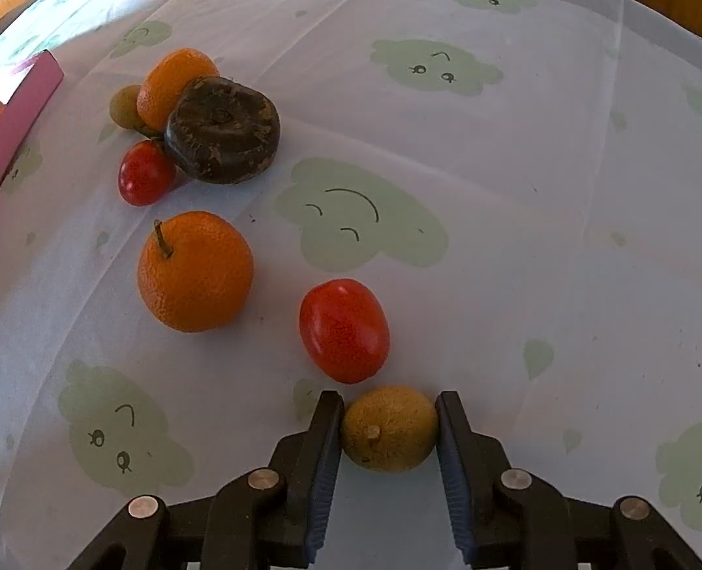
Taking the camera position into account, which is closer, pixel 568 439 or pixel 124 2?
pixel 568 439

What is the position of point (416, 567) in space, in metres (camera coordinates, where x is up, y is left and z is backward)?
(-0.087, -0.018, -0.100)

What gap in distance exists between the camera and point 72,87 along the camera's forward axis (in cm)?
21.4

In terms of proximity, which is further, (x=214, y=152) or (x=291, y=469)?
(x=214, y=152)

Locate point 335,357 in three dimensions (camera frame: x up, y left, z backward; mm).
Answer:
(-21, 5, -113)

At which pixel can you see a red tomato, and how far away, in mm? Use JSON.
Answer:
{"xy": [343, 330], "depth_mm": 112}

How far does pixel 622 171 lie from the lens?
5.69 inches

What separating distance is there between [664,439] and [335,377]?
0.121 metres

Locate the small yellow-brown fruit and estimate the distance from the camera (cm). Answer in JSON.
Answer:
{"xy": [389, 428], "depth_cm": 10.4}

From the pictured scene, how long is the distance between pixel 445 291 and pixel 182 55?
152 millimetres

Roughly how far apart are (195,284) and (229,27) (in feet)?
0.624

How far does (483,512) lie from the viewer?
6.9cm

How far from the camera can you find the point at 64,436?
0.408ft

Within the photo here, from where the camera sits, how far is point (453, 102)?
16.5cm

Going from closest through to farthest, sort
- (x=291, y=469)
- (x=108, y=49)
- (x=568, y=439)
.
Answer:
(x=291, y=469), (x=568, y=439), (x=108, y=49)

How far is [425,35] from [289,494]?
21.8 centimetres

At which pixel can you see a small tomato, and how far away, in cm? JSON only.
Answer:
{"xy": [146, 173], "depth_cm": 14.3}

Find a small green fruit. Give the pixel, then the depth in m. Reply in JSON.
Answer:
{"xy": [124, 105], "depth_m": 0.166}

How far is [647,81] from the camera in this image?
0.164 meters

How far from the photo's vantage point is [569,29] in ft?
0.602

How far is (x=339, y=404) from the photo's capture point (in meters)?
0.111
